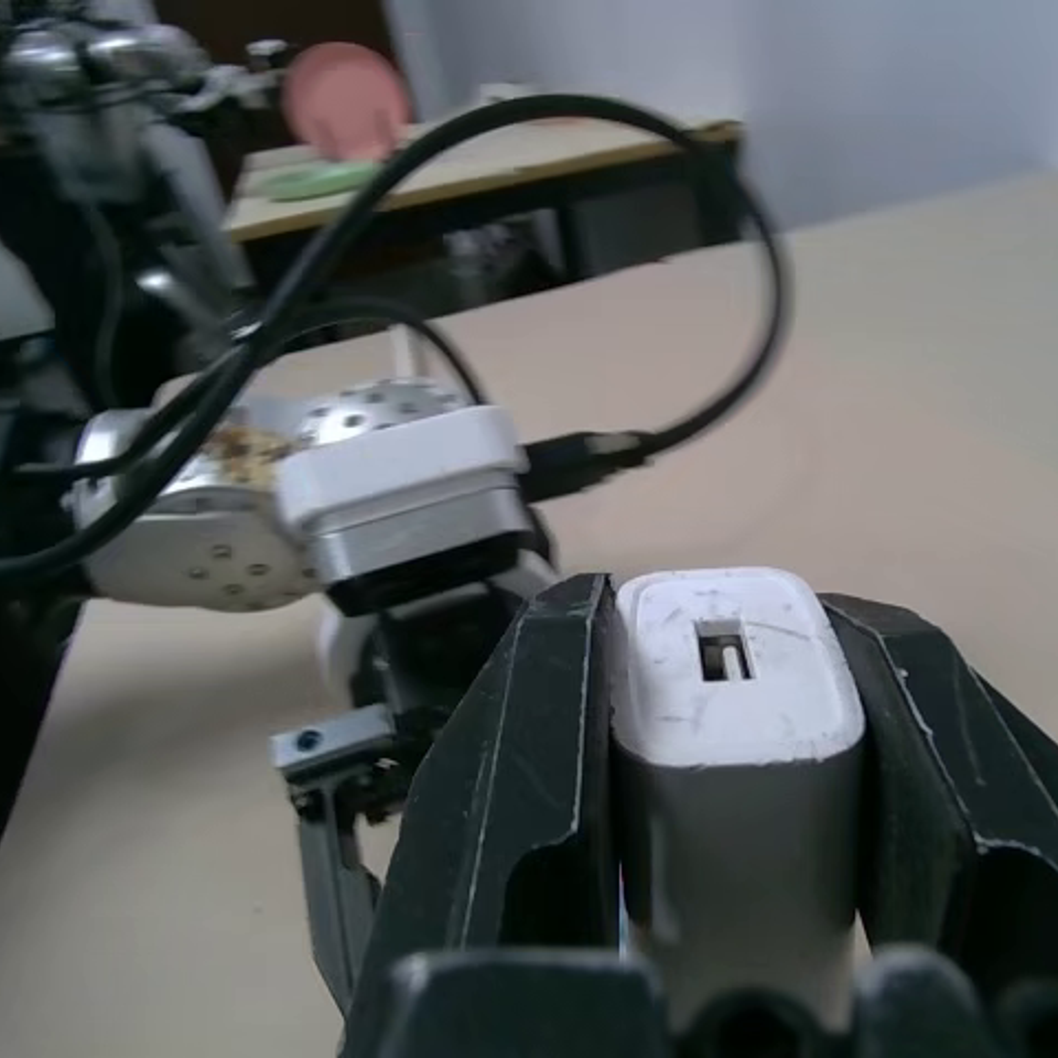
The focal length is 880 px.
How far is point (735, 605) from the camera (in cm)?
8.8
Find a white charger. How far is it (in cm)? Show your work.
Location: (739, 721)
Edges: (623, 800), (859, 796)
Span in the image = √((859 - 623)² + (800 - 796)²) = 236 px
Actual span ≈ 2.0 cm
Distance from the camera = focal length · actual span / span in the image = 880 · 2.0 / 236 = 7.5 cm
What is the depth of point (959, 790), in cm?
6.2
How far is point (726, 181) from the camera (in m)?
0.243
